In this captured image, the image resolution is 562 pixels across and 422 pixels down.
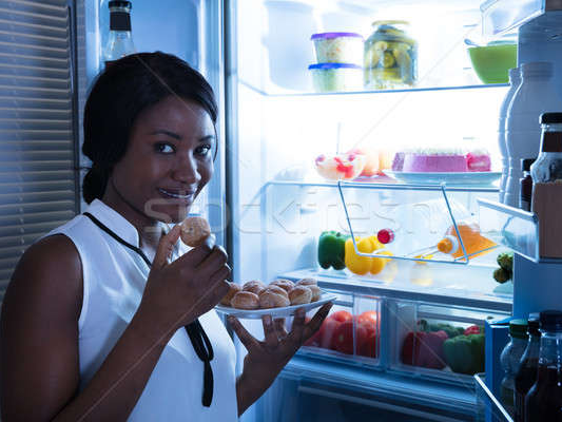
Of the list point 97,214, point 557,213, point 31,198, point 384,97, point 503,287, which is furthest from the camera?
point 384,97

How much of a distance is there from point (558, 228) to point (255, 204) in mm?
1332

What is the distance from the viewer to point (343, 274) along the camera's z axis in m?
2.11

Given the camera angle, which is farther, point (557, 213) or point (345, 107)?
point (345, 107)

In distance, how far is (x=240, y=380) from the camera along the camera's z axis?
1286mm

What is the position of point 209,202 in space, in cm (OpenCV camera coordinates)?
(-23, -3, 192)

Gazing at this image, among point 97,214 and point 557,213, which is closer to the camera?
point 557,213

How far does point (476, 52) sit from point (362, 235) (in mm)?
770

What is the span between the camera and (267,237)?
2.10m

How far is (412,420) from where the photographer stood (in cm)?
182

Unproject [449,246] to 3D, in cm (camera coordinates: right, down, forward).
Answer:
(50, 11, 177)

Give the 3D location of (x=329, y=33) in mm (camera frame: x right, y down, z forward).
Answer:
(161, -589, 1969)

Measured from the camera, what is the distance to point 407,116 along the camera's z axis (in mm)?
2163

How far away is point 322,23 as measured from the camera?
7.07ft

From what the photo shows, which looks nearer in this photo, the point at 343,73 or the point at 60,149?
the point at 60,149

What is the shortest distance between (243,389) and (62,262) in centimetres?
53

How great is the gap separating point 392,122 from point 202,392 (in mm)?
1415

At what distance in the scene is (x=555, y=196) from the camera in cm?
82

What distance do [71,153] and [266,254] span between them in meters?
0.81

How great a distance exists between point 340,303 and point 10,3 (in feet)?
4.34

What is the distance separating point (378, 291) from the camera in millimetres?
1895

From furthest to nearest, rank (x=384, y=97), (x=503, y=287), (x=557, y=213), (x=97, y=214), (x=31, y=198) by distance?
(x=384, y=97)
(x=503, y=287)
(x=31, y=198)
(x=97, y=214)
(x=557, y=213)

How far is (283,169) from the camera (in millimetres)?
2170
